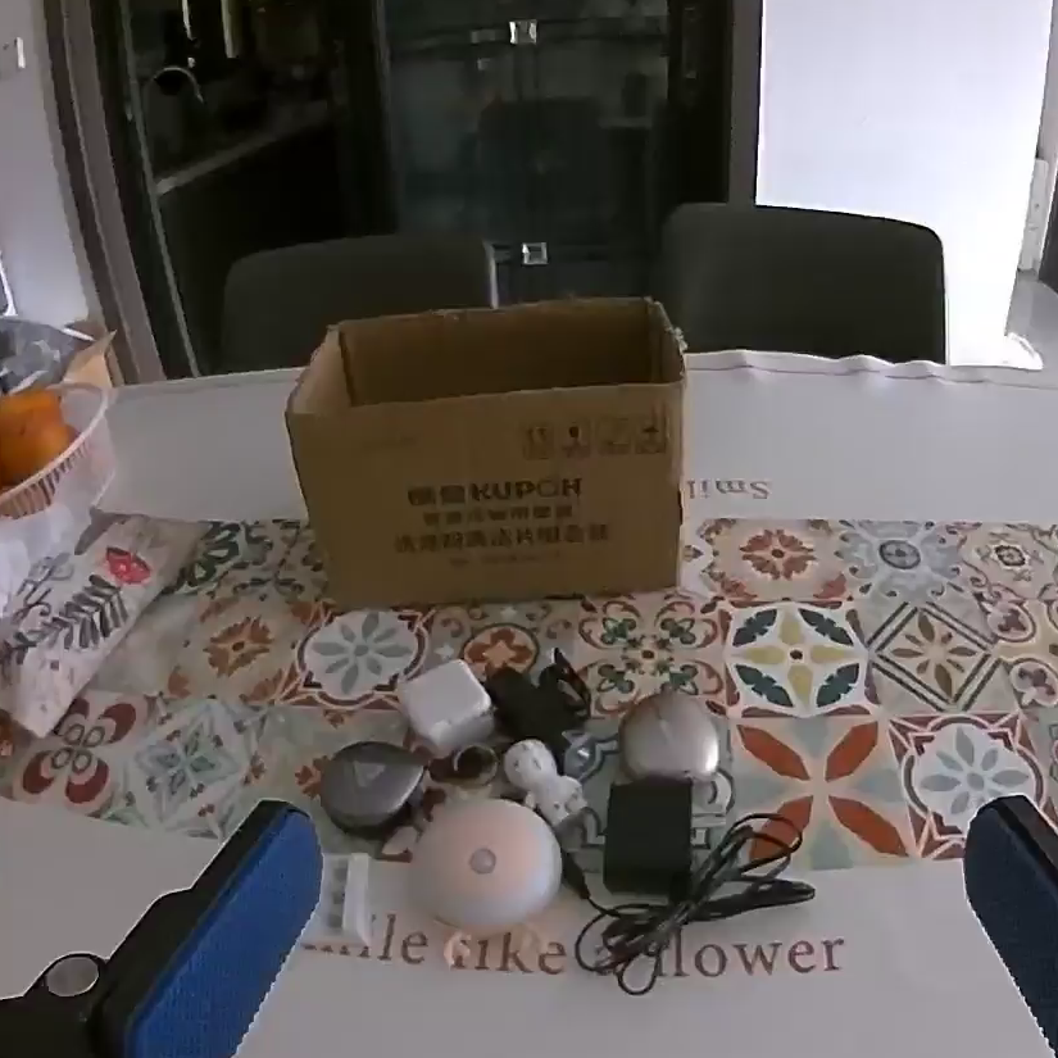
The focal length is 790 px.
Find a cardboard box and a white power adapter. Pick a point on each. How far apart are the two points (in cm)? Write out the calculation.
Cardboard box: at (503, 454), depth ≈ 44.6 cm
White power adapter: at (446, 703), depth ≈ 41.8 cm
Offset across the image ≈ 14.1 cm
Depth offset = 44.6 − 41.8 = 2.8 cm
Distance = √(offset across the image² + depth offset²) = √(14.1² + 2.8²) = 14.4 cm
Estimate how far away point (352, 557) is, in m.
0.48
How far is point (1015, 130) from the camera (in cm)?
131.0
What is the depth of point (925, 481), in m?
0.63
